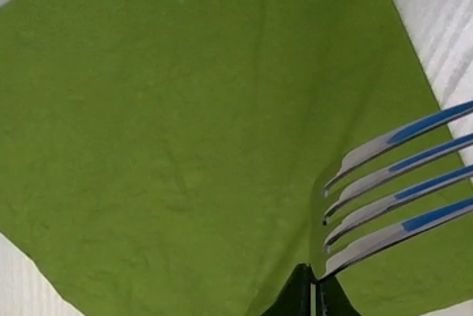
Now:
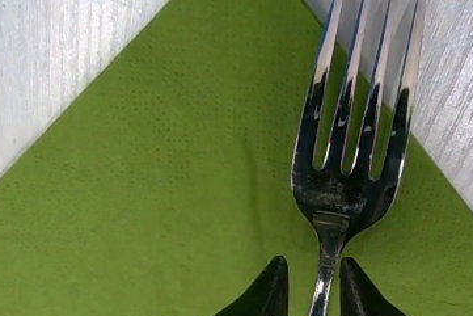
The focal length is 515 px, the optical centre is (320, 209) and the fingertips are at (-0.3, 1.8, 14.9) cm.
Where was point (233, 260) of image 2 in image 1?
[229, 98]
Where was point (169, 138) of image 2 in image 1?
out of view
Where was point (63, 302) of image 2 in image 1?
[65, 117]
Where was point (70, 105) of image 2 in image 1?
out of view
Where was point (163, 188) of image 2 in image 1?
[183, 18]
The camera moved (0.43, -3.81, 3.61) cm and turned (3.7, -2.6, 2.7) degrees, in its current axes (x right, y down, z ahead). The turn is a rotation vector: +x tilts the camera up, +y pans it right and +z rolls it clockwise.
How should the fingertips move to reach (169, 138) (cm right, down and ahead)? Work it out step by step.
Match in image 1: out of view, so can't triangulate
Depth by eye ≈ 14.5 cm
Right of the camera = (x - centre x) * depth / focal length = (169 - 320) * 14.5 / 515 = -4.3 cm
Down from the camera = (y - centre y) * depth / focal length = (138 - 209) * 14.5 / 515 = -2.0 cm
Offset = (right, down, depth) - fingertips = (-4.3, -2.0, 14.5) - (-0.3, 1.8, 14.9) = (-4.0, -3.8, -0.4) cm
Is that point where the fingertips would close? no
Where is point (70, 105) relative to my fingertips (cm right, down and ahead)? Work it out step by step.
Match in image 1: out of view, so can't triangulate
Depth by eye ≈ 14.3 cm
Right of the camera = (x - centre x) * depth / focal length = (70 - 320) * 14.3 / 515 = -6.9 cm
Down from the camera = (y - centre y) * depth / focal length = (105 - 209) * 14.3 / 515 = -2.9 cm
Offset = (right, down, depth) - fingertips = (-6.9, -2.9, 14.3) - (-0.3, 1.8, 14.9) = (-6.6, -4.7, -0.6) cm
Is that point where the fingertips would close? no
